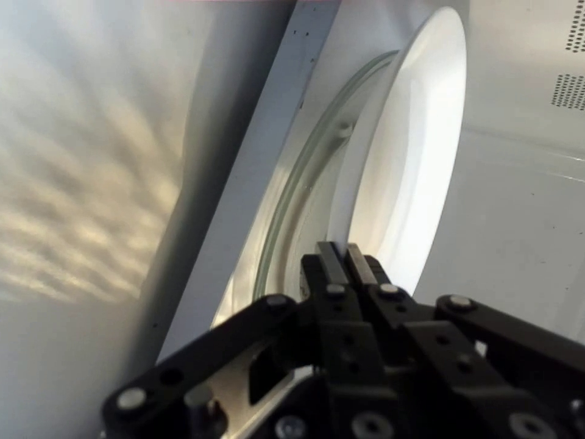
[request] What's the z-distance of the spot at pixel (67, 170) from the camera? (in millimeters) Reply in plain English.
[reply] Roughly 169 mm.
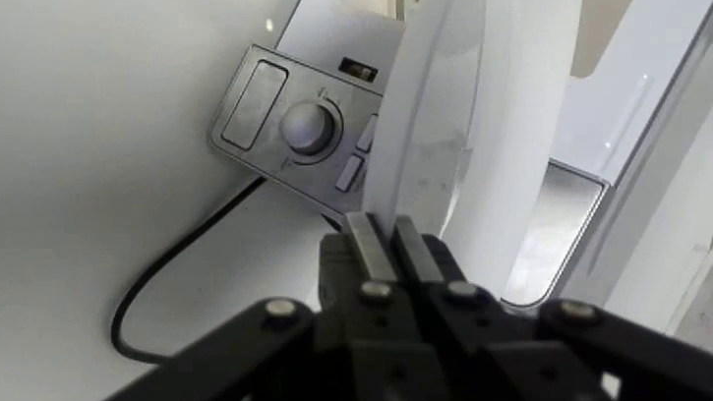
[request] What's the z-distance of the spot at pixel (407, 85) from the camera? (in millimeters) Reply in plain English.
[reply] Roughly 175 mm.
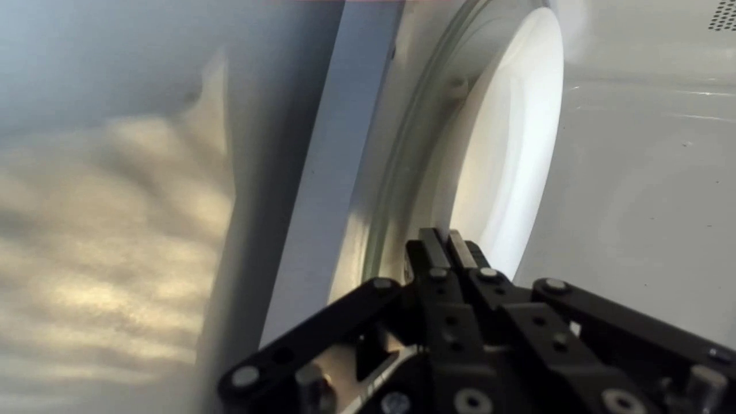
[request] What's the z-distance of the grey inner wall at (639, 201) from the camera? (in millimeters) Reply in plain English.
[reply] Roughly 322 mm.
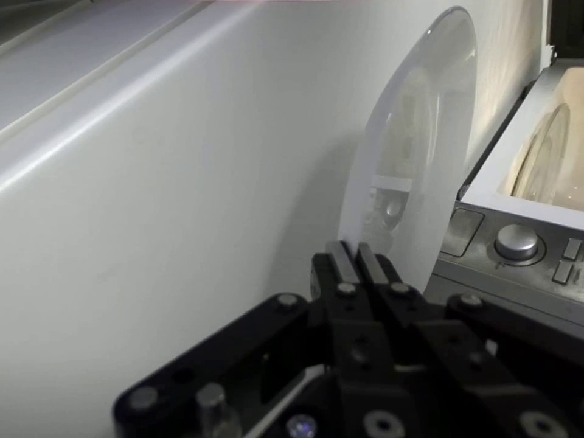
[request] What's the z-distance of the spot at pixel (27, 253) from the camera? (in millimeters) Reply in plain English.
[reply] Roughly 139 mm.
